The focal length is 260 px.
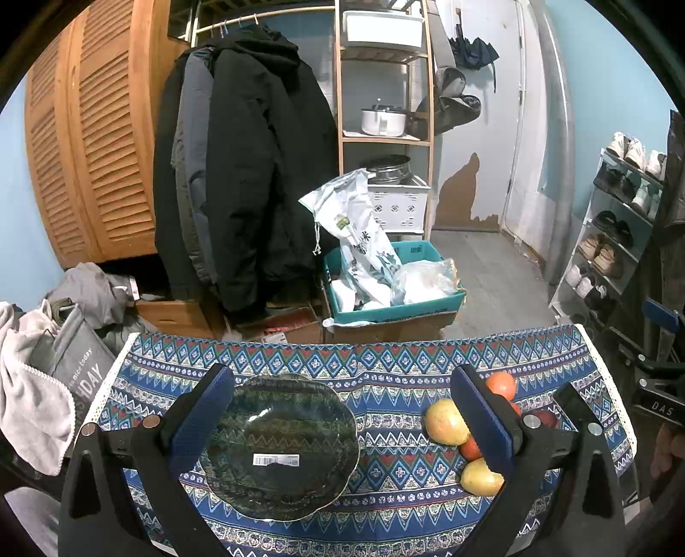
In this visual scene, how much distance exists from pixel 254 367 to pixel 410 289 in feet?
1.418

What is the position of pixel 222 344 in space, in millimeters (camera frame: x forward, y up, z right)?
(500, -115, -246)

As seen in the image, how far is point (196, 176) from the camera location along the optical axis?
19.90 inches

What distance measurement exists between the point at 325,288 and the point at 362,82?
0.833 meters

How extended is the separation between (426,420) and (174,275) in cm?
71.9

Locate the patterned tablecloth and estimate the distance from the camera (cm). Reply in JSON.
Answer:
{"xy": [385, 385], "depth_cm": 42.2}

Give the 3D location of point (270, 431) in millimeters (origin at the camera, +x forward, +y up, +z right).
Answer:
(381, -237, -117)

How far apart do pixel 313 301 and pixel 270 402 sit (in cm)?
57.3

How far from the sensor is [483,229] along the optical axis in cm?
177.3

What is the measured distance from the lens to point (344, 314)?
61.1 cm

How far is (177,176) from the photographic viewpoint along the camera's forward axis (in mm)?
500

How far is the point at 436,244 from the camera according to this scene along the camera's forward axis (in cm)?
161.4

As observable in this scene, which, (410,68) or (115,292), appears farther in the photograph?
(410,68)

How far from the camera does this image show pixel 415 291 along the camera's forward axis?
2.210ft

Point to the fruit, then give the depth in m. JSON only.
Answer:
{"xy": [445, 422], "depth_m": 0.326}

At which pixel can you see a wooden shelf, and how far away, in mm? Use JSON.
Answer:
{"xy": [389, 141], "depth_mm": 708}

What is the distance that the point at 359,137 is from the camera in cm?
70.6

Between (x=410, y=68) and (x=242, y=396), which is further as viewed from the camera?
(x=410, y=68)

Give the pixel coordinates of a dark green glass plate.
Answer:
(280, 445)

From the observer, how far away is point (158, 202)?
1.786ft

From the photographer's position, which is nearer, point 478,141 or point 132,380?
point 132,380
